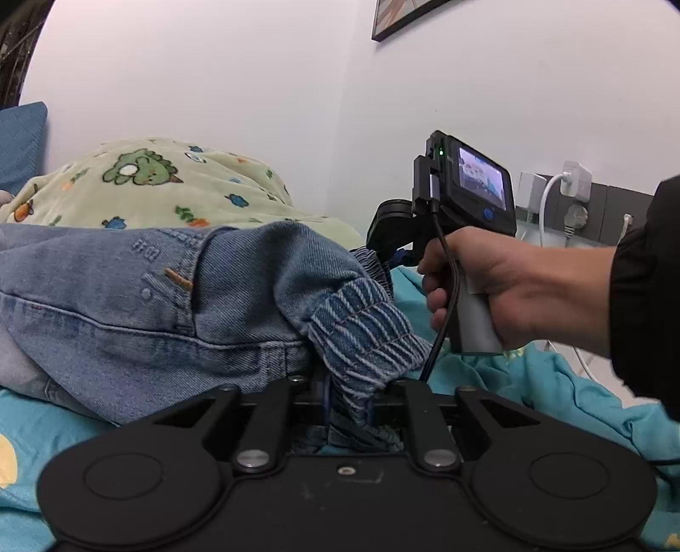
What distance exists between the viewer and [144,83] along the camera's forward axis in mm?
795

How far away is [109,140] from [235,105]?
1.648ft

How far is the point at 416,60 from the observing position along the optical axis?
0.654 m

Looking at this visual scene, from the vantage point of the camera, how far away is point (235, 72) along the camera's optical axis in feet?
3.046

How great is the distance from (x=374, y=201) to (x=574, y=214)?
61.9 centimetres

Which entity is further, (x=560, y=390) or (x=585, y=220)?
(x=585, y=220)

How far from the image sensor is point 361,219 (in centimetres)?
96.4

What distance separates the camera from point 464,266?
20.5cm

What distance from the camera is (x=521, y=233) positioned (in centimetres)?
44.0

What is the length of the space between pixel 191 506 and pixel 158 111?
1267mm

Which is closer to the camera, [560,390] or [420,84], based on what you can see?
[560,390]

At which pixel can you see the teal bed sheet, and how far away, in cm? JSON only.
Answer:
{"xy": [531, 382], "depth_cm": 23.9}

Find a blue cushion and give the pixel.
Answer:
(21, 140)

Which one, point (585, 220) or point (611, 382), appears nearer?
point (611, 382)

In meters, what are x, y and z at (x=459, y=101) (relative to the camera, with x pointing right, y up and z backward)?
(0.230, 0.393, -0.540)

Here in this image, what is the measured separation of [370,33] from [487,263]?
3.756ft

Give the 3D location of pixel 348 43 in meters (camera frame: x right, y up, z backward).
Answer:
(0.002, 1.049, -1.034)

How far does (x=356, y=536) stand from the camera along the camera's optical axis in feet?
0.130

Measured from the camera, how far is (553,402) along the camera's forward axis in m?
0.212
